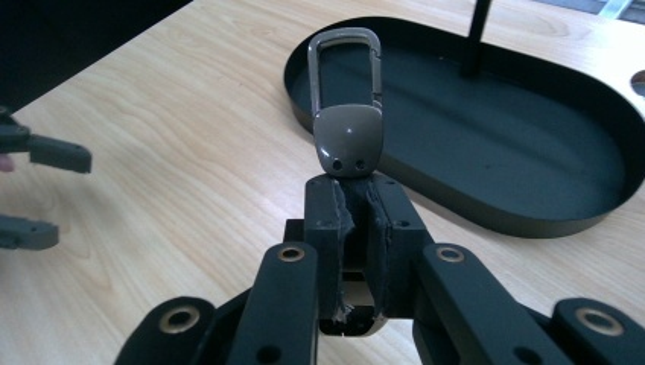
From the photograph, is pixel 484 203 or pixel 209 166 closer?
pixel 484 203

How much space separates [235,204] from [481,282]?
0.238m

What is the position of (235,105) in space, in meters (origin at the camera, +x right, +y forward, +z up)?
(-0.090, 0.344, 0.079)

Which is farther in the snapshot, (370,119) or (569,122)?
(569,122)

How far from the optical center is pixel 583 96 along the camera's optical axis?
0.266 meters

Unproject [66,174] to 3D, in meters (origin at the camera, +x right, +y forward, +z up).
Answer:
(-0.252, 0.323, 0.008)

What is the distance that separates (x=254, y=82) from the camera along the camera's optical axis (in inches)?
14.12

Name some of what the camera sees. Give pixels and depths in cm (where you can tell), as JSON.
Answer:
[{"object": "grey-brown fob", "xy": [349, 143], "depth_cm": 7.9}, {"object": "metal carabiner clip", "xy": [344, 52]}]

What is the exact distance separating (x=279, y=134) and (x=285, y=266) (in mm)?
257

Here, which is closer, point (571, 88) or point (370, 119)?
point (370, 119)

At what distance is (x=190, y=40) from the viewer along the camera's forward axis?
425 millimetres

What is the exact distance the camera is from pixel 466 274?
62 mm

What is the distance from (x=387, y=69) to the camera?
13.36 inches

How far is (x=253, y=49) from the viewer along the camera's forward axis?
0.395 metres

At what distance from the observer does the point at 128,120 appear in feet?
1.165

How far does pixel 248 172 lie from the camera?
0.960ft

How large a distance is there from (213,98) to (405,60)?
206mm

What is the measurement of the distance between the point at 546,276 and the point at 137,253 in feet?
0.977
